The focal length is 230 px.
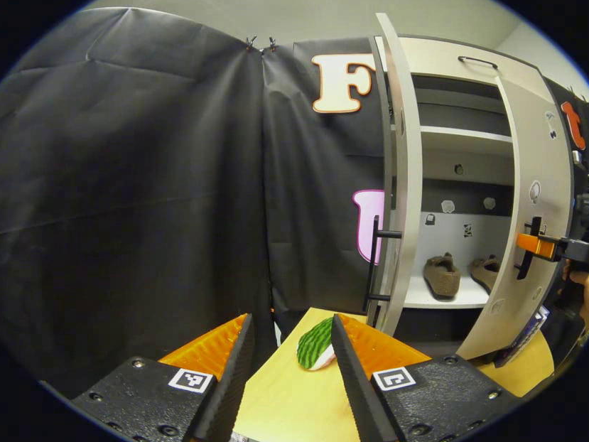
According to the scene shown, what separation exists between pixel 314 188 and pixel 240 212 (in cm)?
28.0

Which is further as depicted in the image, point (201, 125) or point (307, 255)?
point (307, 255)

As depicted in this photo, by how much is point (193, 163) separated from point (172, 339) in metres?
0.524

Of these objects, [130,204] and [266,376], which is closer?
[130,204]

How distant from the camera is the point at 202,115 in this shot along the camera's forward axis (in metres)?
0.519

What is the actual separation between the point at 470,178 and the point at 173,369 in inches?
32.98

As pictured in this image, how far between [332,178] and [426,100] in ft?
1.483

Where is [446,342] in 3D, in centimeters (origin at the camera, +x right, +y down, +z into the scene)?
(43.1, 39.3, 44.7)

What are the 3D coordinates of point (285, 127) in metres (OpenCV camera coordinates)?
(-0.033, -0.384, 0.759)

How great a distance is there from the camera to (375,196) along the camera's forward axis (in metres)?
0.745

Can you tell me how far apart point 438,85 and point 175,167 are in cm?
67.7

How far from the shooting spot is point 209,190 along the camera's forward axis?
0.574 meters

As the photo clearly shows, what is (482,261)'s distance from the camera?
1.615 ft

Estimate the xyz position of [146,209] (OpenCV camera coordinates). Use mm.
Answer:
(-318, -26, 415)

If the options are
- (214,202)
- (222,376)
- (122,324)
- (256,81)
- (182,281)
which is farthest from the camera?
(256,81)

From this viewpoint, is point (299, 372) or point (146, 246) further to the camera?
point (299, 372)

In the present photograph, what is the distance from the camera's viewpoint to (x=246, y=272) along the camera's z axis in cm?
74.4

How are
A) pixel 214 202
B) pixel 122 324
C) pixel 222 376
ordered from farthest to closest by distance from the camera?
pixel 214 202 → pixel 122 324 → pixel 222 376

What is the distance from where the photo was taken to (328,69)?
0.669 metres

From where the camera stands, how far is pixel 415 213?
0.206m

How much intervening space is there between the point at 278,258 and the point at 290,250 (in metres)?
0.059

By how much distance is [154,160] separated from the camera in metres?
0.418

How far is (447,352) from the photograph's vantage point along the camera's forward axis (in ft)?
1.345
